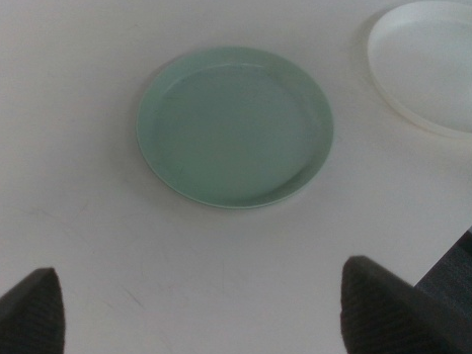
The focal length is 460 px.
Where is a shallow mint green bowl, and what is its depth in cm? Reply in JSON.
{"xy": [235, 121], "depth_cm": 46.3}
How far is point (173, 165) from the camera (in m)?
0.43
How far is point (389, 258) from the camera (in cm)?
38.8
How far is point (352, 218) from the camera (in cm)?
40.7
